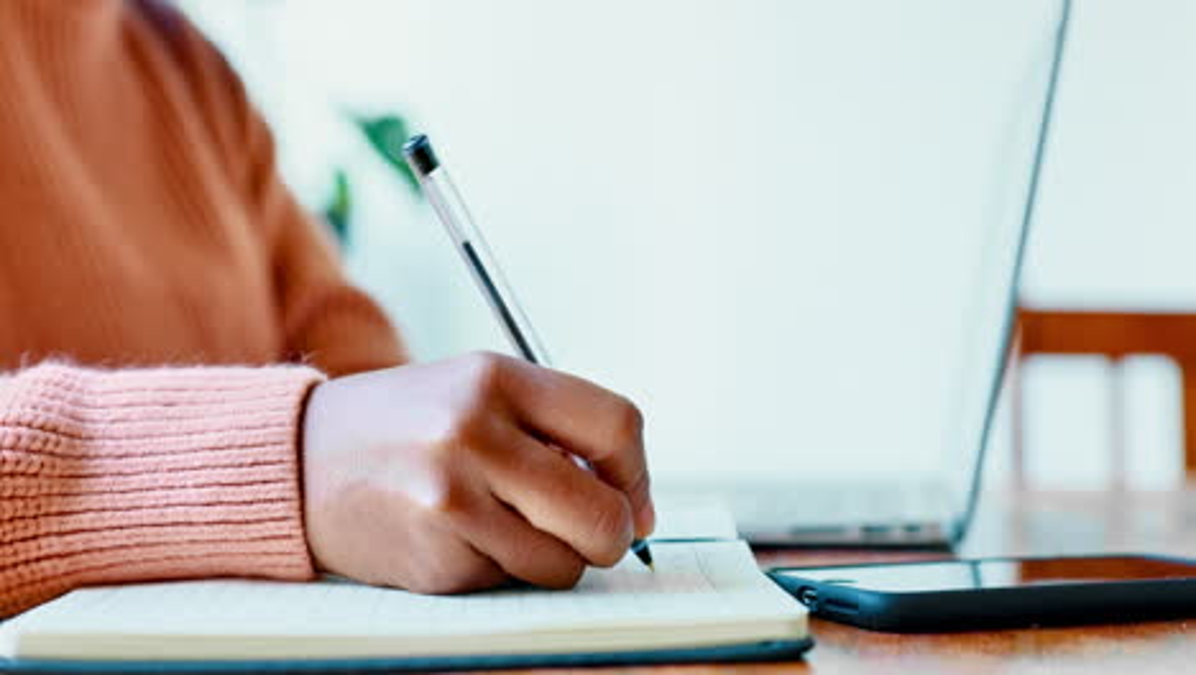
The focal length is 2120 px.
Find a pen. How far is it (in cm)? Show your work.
Location: (481, 267)
Edge pixels: (415, 139), (650, 563)
Apparent span = sqrt((650 - 415)**2 + (563 - 139)**2) = 485 px
Physical span ~ 13.8 cm
Distance = focal length * physical span / apparent span = 2120 * 13.8 / 485 = 60.3 cm
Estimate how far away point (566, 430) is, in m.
0.569
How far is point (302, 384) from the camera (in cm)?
61.5
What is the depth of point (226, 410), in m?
0.606
